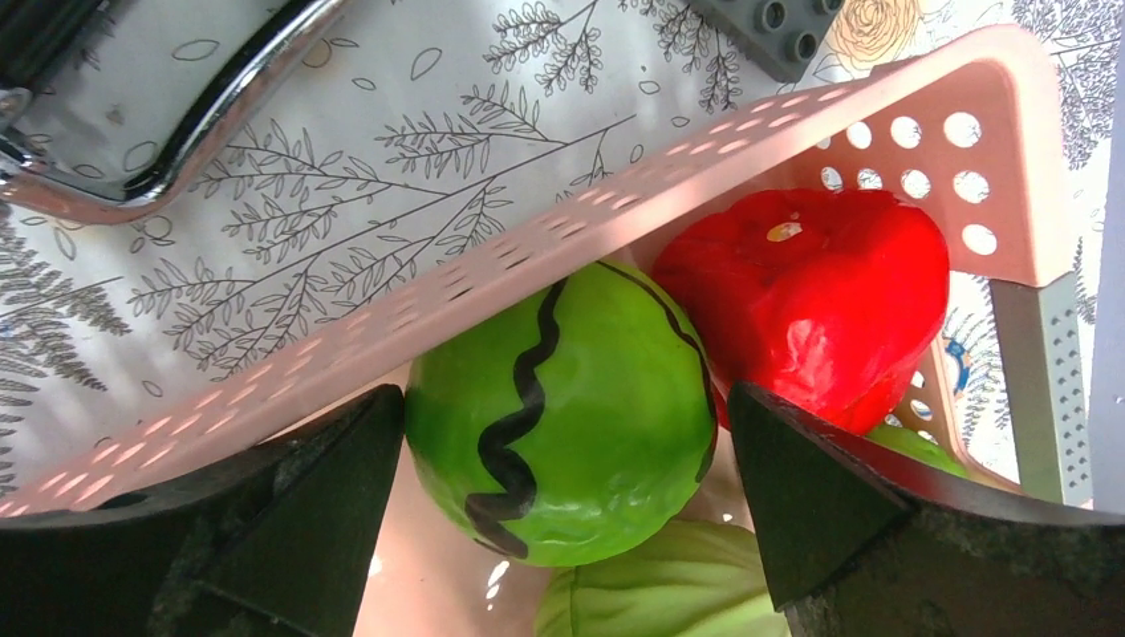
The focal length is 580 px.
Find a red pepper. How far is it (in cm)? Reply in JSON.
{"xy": [809, 299], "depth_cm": 13.9}
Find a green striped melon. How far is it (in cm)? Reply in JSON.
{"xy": [584, 412], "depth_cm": 12.1}
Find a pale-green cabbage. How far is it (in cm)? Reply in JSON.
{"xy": [663, 591], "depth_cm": 16.2}
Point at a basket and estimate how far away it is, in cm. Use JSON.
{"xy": [597, 226], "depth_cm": 10.1}
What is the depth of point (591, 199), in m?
0.153
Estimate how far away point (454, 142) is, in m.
0.171
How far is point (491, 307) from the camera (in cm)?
10.0
